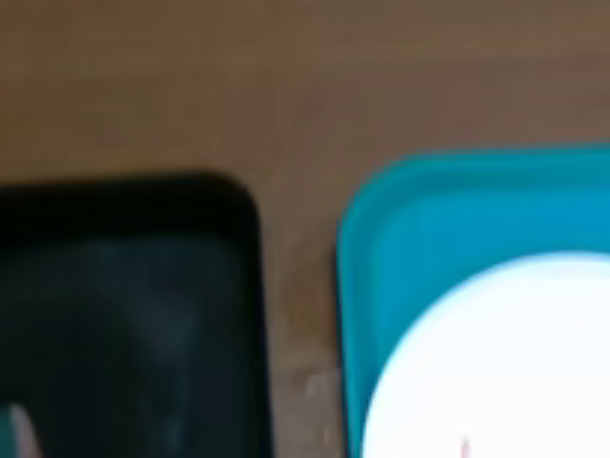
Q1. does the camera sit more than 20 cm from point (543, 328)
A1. yes

